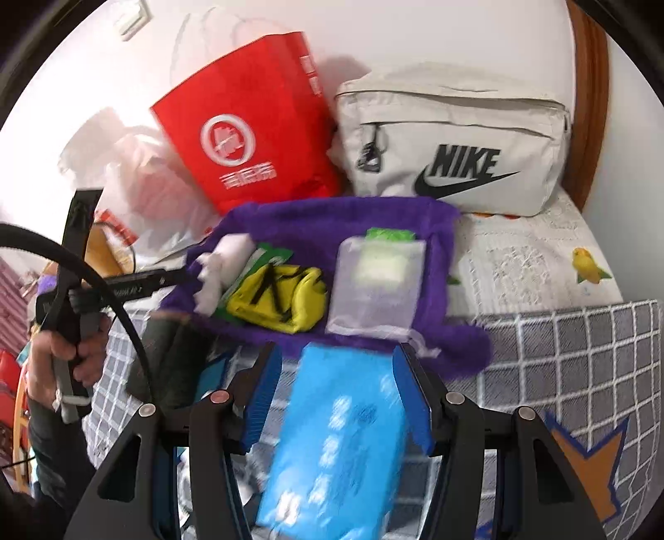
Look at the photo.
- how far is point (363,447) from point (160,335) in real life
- about 25.1 cm
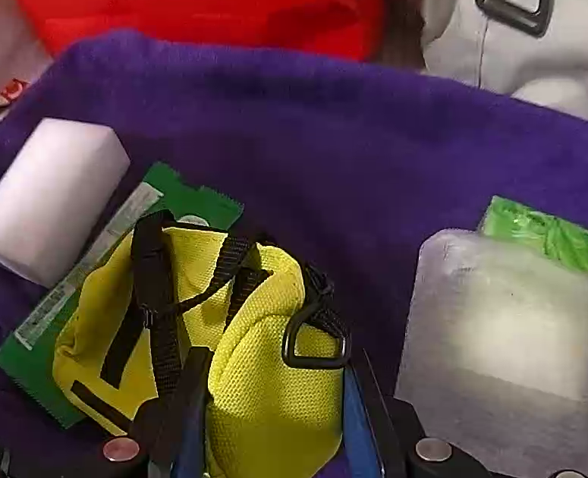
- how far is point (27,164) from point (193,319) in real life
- about 14.2 cm
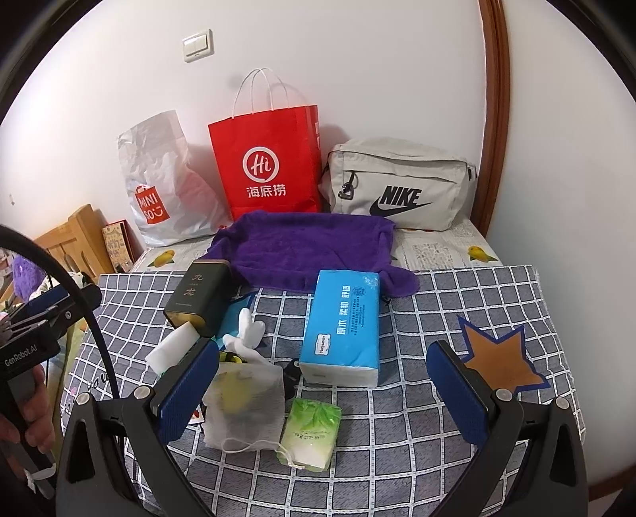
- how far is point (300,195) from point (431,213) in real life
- about 30.2 cm
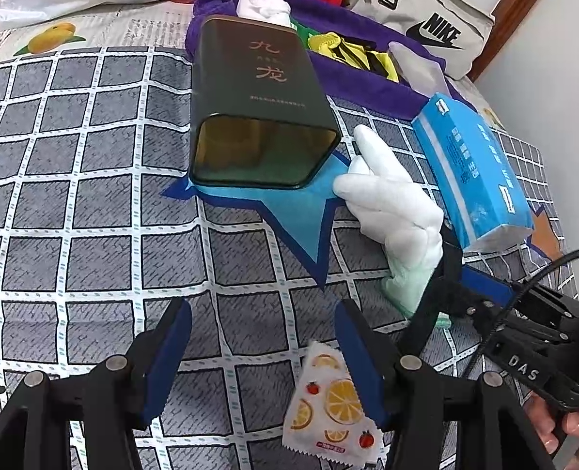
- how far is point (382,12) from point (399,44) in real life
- about 9.8 cm
